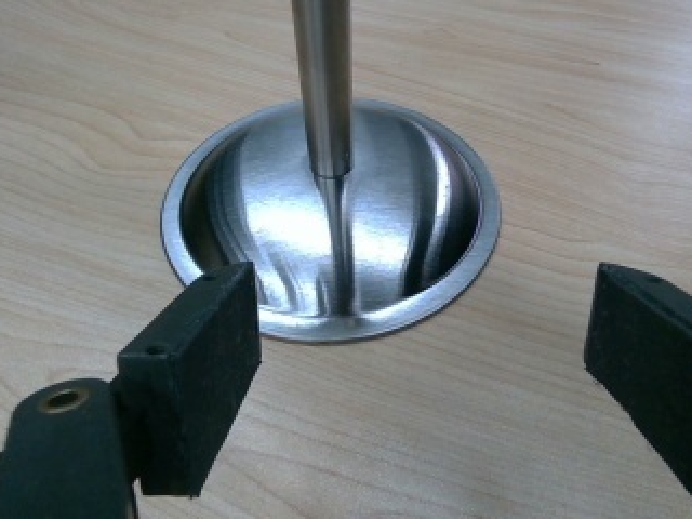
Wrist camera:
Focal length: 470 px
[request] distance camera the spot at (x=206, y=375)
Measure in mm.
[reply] 75 mm
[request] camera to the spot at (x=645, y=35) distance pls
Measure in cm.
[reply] 29.6 cm
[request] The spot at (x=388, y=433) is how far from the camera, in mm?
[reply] 147 mm
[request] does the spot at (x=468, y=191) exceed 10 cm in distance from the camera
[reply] Yes
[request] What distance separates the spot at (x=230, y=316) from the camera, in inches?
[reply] 3.4 in
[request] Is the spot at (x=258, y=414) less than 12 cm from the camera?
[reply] No
